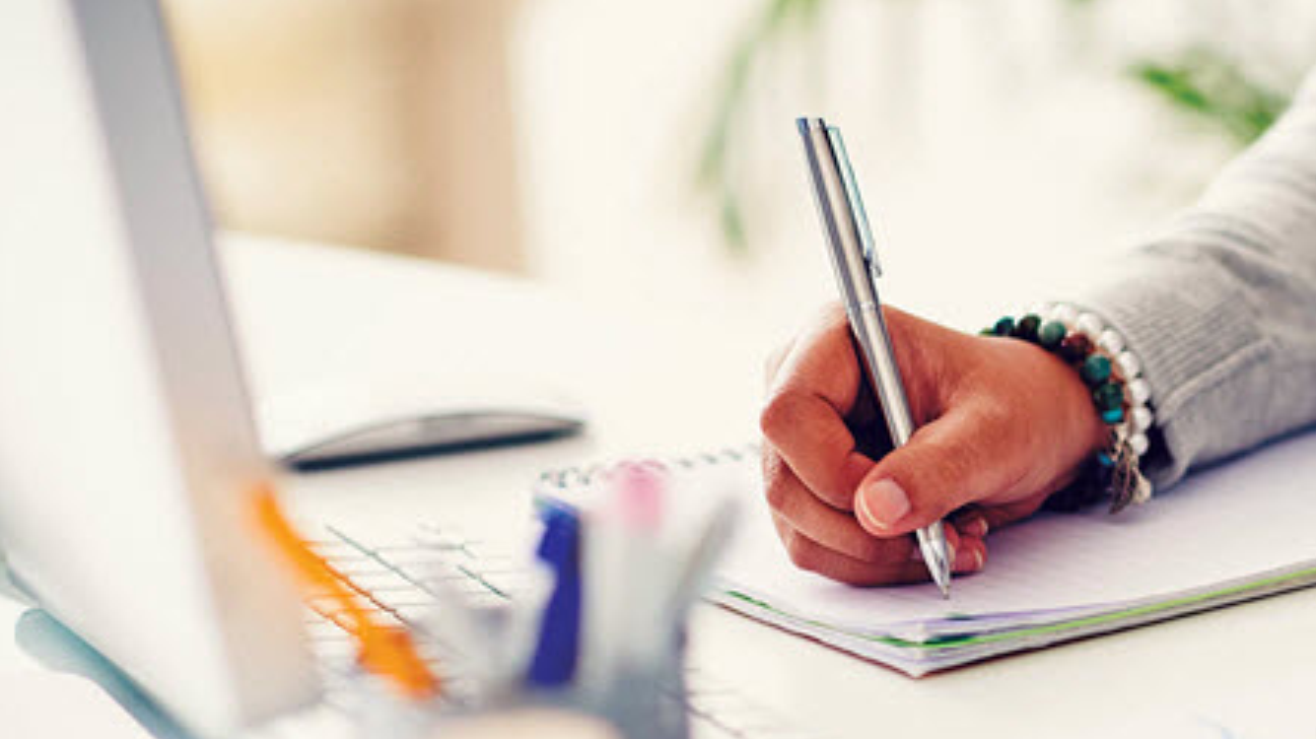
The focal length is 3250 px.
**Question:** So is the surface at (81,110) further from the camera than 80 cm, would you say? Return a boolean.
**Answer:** False

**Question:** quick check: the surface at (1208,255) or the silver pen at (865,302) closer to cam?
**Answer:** The silver pen at (865,302)

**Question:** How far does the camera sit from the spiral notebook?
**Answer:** ~88.4 cm

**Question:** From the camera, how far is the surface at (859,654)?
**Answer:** ~80.1 cm

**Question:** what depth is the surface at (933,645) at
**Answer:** ~78.7 cm

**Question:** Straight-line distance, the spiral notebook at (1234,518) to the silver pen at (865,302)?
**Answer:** ~12.5 cm

